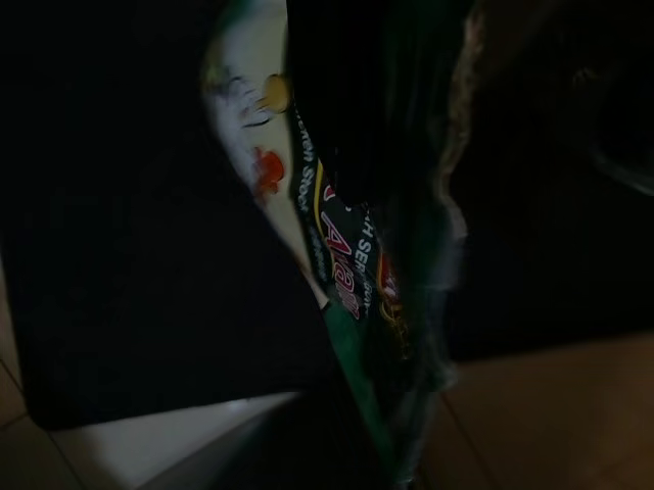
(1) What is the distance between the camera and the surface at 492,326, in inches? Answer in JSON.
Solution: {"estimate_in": 25.6}
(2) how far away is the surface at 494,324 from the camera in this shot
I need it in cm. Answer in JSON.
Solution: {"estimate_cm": 65.0}
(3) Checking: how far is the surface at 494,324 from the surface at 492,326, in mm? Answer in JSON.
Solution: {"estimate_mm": 5}
